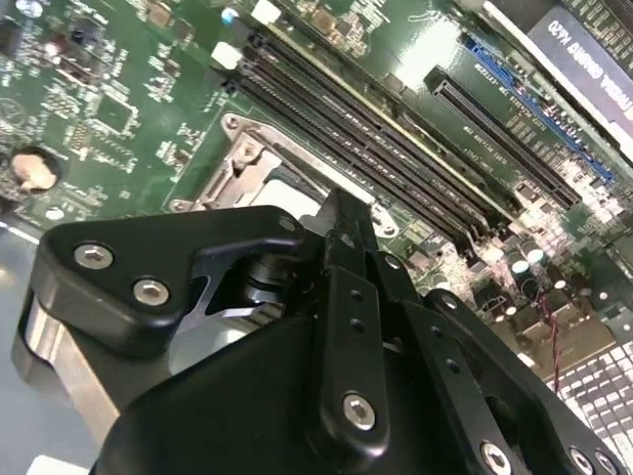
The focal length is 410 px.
Depth reading at the surface at <101, 427>?
(a) 6.5cm (b) 10.2cm (c) 16.0cm
a
Find how much deeper the surface at <499, 326> is than the surface at <177, 272> in this image.
(a) 28.1cm (b) 16.6cm
b
I want to know how far the surface at <130, 373> is from the camera.
(a) 14.9cm (b) 10.1cm (c) 6.8cm (d) 4.6cm
c
From where this photo was taken, how far away is the surface at <130, 104>?
(a) 25.6cm (b) 18.1cm (c) 12.8cm
b
What's the depth to the surface at <148, 89>?
(a) 35.2cm (b) 8.8cm (c) 17.6cm
c
